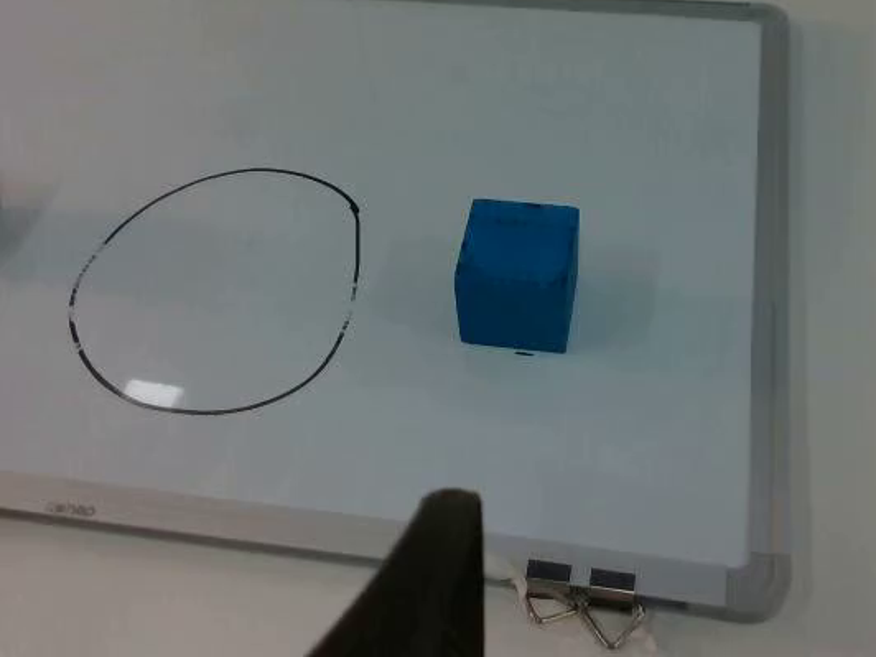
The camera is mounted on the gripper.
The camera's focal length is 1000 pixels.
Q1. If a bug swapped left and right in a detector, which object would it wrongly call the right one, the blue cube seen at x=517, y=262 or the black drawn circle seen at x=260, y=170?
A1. The black drawn circle

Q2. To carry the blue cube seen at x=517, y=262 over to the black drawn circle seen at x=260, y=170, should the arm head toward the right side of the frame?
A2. No

